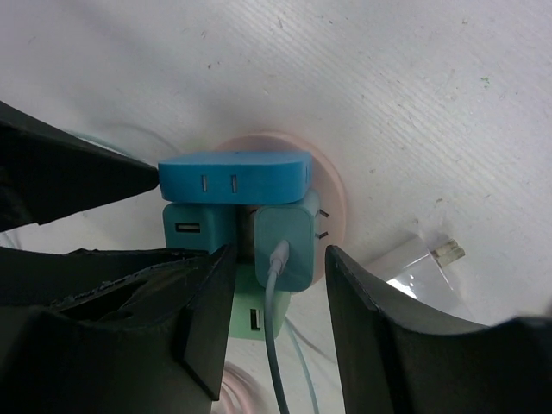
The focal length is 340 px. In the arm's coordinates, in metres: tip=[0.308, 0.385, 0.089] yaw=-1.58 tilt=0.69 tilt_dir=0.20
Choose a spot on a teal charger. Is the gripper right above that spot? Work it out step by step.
Teal charger: pixel (291, 222)
Where the gripper would land: (279, 253)
Error right in the image ≈ 0.006 m
Error up in the image ≈ 0.014 m
Image right, in the arm's axes = (cos(yaw), sin(yaw)) = (cos(-1.58), sin(-1.58)) = (-0.009, -1.000)
Image up, in the arm's axes = (-sin(yaw), cos(yaw)) = (1.000, -0.009)
Move = error right * image right + error up * image up = 0.006 * (-0.009, -1.000) + 0.014 * (1.000, -0.009) = (0.014, -0.006) m
Goal = tip + move = (0.308, 0.385) + (0.014, -0.006) = (0.322, 0.379) m
Distance to move = sqrt(0.014^2 + (-0.006)^2) = 0.015 m
Lined up (within 0.02 m)? 0.015 < 0.02, so yes
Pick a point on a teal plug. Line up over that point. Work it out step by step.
Teal plug: pixel (247, 305)
Where the gripper would land: (279, 253)
Error right in the image ≈ -0.016 m
Error up in the image ≈ -0.027 m
Image right, in the arm's axes = (cos(yaw), sin(yaw)) = (cos(-1.58), sin(-1.58)) = (-0.009, -1.000)
Image up, in the arm's axes = (-sin(yaw), cos(yaw)) = (1.000, -0.009)
Move = error right * image right + error up * image up = -0.016 * (-0.009, -1.000) + (-0.027) * (1.000, -0.009) = (-0.027, 0.016) m
Goal = tip + move = (0.308, 0.385) + (-0.027, 0.016) = (0.281, 0.401) m
Distance to move = sqrt((-0.027)^2 + 0.016^2) = 0.031 m
Lined up already (within 0.02 m)? 0.031 >= 0.02, so no
